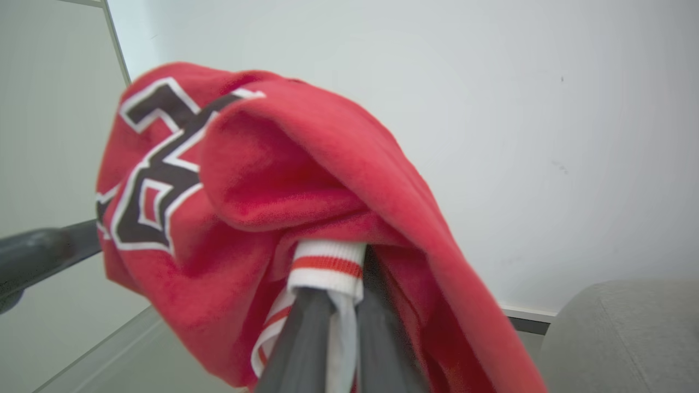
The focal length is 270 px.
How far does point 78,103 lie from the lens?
575mm

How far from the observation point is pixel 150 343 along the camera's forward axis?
0.79 m

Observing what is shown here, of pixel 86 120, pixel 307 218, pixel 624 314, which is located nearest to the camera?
pixel 307 218

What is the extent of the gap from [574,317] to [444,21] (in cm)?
53.7

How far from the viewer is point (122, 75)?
63.9 cm

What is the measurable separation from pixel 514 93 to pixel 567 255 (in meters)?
0.36

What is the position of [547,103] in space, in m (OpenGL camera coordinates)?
(0.364, 0.210, -0.471)

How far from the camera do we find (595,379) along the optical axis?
278 mm

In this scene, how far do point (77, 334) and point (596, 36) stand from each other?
1.25 meters

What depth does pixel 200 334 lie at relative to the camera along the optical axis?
0.09 metres

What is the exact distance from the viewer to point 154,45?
0.76 m

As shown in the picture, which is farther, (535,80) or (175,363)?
(175,363)

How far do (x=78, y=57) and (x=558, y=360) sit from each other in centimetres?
105.3

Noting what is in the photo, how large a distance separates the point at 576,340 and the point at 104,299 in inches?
39.78

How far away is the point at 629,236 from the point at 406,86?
0.54 metres

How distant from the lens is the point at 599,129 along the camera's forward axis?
45.5cm

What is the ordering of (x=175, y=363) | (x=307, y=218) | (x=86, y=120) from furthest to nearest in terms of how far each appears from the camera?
(x=175, y=363) > (x=86, y=120) > (x=307, y=218)

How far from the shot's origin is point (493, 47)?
47.0 cm

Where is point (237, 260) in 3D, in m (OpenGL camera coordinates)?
(-0.034, -0.013, -0.083)

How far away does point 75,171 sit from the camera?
0.59m

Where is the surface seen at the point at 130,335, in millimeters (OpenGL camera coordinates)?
(-644, -349, -768)

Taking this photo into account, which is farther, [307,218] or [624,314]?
[624,314]

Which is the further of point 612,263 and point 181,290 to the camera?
point 612,263
